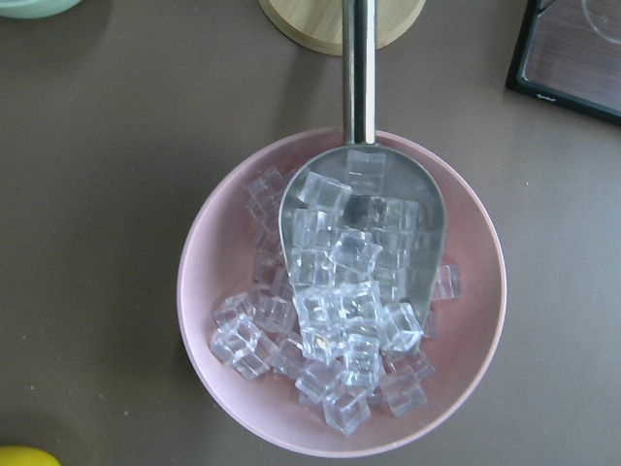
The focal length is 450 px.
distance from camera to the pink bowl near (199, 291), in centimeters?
Around 28.3 cm.
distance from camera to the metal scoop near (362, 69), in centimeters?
Around 24.3 cm.
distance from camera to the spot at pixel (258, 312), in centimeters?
Around 30.7 cm.
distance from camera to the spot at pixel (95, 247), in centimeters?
Around 35.0 cm.
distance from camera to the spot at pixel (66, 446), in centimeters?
Around 34.3 cm.
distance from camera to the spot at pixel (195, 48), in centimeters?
Around 36.1 cm.
